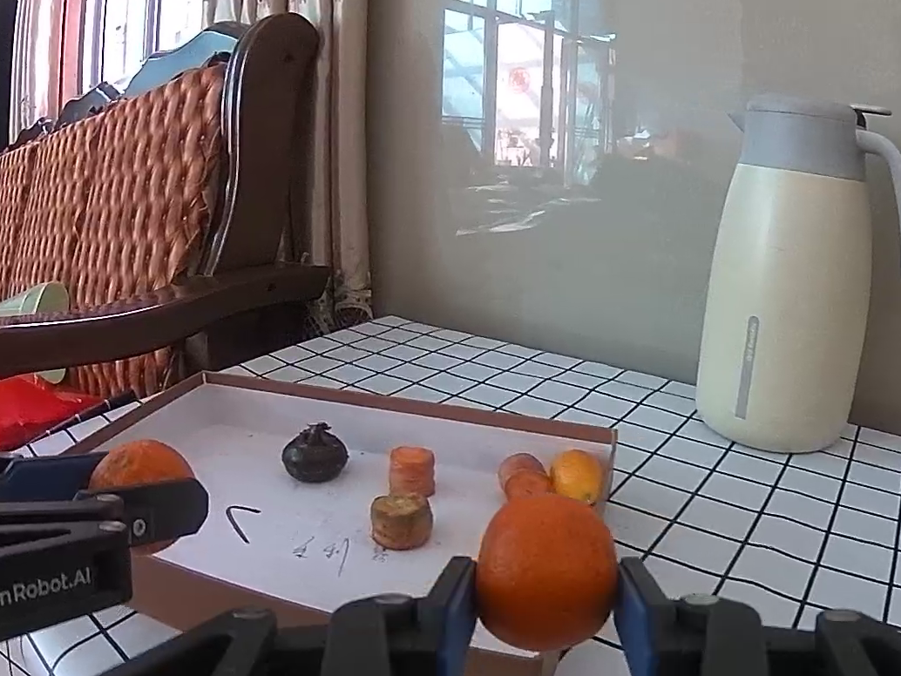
Hey, how wide's the smaller orange? Tell me briefly.
Something like 2.9 cm.

Which one is less deep in the scene, the smaller orange or the jug? Tell me briefly.
It looks like the smaller orange is nearer.

